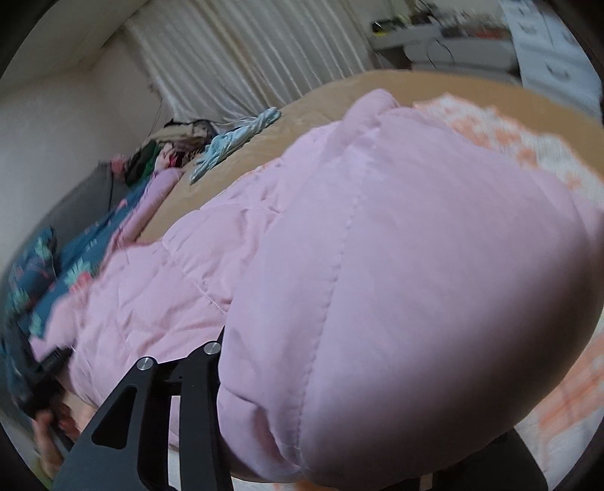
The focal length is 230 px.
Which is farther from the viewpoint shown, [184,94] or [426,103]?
[184,94]

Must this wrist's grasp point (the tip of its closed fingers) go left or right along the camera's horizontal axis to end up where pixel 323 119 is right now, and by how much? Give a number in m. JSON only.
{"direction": "right", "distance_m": 0.064}

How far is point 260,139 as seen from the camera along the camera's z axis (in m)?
0.779

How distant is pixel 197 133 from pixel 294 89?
109.5 centimetres

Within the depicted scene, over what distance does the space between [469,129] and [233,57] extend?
2.454 m

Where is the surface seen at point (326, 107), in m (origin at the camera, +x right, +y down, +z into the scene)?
(0.090, -0.495, 0.704)

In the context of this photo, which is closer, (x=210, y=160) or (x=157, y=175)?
(x=210, y=160)

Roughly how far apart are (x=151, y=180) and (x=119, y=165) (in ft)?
2.748

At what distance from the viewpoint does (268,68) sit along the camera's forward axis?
183.6 centimetres

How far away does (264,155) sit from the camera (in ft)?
1.944

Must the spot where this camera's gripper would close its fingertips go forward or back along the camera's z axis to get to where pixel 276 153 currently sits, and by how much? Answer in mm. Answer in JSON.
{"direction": "forward", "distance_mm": 421}

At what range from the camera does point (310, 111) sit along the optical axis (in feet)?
2.484

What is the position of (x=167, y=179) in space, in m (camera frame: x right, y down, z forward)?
(-0.772, -0.395, 1.147)

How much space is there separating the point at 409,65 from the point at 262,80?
1.497m

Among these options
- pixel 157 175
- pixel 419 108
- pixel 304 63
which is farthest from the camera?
pixel 304 63

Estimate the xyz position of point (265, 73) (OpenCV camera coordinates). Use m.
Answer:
(-0.358, -1.795, 1.877)

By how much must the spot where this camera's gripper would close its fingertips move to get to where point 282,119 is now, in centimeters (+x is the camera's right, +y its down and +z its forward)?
(-8.1, -59.0, 76.4)

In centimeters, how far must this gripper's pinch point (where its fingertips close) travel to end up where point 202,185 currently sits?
75.3

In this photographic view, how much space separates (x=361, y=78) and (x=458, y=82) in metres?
0.683

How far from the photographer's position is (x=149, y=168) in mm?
1541

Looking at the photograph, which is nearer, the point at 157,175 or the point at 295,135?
the point at 295,135

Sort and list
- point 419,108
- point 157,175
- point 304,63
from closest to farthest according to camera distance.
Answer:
point 419,108 → point 157,175 → point 304,63

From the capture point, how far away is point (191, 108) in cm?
196.5

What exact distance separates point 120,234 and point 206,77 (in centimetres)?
203.4

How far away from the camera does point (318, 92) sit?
1.056 metres

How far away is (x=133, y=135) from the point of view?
203.6 centimetres

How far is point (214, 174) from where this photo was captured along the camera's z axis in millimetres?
763
